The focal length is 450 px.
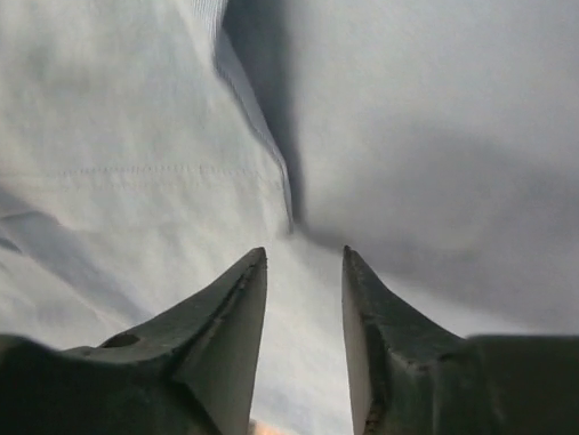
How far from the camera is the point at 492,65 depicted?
0.342ft

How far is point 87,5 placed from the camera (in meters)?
0.142

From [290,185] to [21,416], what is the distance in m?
0.117

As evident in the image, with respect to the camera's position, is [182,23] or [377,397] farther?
[182,23]

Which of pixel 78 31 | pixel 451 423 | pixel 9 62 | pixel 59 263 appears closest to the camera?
pixel 451 423

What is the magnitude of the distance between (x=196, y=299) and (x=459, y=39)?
8.7cm

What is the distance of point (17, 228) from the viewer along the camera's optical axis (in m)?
0.242

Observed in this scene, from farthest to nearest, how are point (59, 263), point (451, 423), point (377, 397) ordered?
1. point (59, 263)
2. point (377, 397)
3. point (451, 423)

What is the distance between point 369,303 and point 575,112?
0.067 m

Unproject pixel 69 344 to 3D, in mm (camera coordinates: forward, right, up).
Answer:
(291, -138, -79)

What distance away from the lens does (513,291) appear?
5.32 inches

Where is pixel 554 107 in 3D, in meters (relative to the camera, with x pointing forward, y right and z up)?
(0.103, 0.064, 0.027)

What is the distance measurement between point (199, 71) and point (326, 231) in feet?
0.215

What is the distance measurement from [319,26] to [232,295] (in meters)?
0.072

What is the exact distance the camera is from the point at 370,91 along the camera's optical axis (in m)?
0.120

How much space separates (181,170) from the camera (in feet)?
0.527

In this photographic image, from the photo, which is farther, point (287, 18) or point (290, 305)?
point (290, 305)

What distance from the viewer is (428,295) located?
15.1 centimetres

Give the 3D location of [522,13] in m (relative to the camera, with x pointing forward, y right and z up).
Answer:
(0.096, 0.053, 0.046)

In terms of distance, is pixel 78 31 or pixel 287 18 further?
pixel 78 31

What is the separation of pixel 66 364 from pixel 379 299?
68mm

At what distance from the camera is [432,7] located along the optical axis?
0.103 meters

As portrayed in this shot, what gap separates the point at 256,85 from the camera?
5.30 inches
